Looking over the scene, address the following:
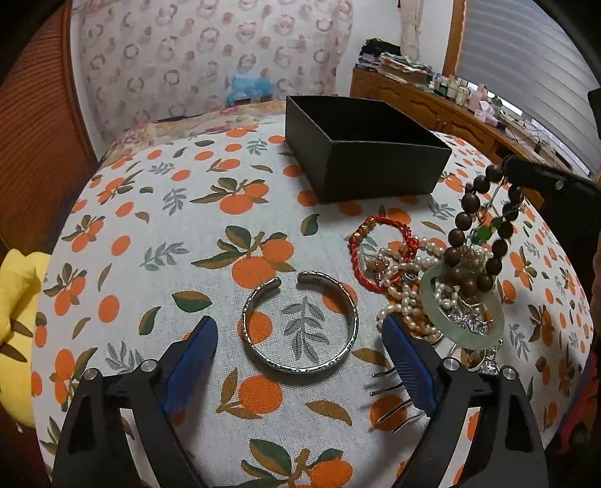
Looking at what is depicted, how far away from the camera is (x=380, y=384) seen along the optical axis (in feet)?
0.343

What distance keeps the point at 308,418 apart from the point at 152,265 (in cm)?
13.9

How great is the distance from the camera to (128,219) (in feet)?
0.541

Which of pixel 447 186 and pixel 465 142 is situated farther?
pixel 465 142

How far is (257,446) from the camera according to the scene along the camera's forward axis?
0.269ft

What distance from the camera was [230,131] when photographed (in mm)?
258

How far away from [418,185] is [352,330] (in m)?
0.157

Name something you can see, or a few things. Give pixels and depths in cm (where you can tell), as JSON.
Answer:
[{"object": "silver hair fork", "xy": [385, 390], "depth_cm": 10.3}, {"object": "pale green jade bangle", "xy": [462, 323]}, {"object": "wooden dresser", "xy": [432, 109], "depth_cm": 111.6}, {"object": "yellow cloth", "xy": [17, 316]}, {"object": "red cord bracelet", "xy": [376, 255]}, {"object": "silver cuff bracelet", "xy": [297, 369]}]

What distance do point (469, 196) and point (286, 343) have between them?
14.8cm

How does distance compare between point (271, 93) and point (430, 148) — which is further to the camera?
point (271, 93)

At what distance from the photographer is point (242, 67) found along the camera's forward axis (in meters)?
1.403

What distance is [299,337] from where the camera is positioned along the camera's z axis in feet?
0.393

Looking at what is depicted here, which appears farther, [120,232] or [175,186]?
[175,186]

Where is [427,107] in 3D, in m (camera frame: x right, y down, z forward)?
(0.858, -0.997, 1.145)

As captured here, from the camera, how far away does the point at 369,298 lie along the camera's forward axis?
136 millimetres

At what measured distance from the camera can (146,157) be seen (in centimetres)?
22.8

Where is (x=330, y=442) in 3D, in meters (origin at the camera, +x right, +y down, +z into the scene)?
(0.015, 0.092, 0.085)

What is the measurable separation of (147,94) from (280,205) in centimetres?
205.5
